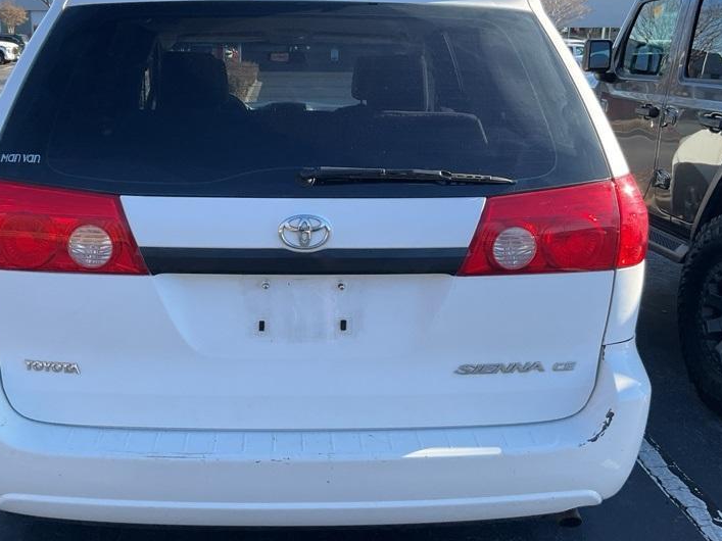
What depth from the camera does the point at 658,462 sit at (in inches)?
142

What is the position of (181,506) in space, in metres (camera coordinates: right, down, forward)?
(-0.47, 0.62, 2.10)

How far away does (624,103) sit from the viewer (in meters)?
5.75

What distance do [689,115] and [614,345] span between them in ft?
9.74

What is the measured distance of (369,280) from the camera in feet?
6.87

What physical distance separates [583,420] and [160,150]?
137 cm

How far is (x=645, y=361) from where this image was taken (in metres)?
4.75

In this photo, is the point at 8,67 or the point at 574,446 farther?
the point at 8,67

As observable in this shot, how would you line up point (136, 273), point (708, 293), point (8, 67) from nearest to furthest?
point (136, 273), point (708, 293), point (8, 67)

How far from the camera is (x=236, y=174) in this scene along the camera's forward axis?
2.05 meters

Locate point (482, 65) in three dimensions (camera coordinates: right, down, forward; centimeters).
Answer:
(35, -60, 234)

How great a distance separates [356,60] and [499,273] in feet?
2.70

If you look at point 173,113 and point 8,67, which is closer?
point 173,113

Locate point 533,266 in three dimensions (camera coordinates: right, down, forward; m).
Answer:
(0.46, -0.01, 2.16)

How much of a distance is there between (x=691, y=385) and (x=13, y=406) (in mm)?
3556

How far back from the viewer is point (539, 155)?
87.0 inches

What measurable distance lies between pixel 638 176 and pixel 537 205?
372 centimetres

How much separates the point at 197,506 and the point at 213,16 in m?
1.34

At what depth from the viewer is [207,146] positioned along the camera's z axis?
2.09 m

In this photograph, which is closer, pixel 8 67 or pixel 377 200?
pixel 377 200

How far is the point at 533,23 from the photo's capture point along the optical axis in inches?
93.9

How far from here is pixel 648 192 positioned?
17.9ft

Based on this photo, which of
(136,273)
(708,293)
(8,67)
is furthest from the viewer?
(8,67)
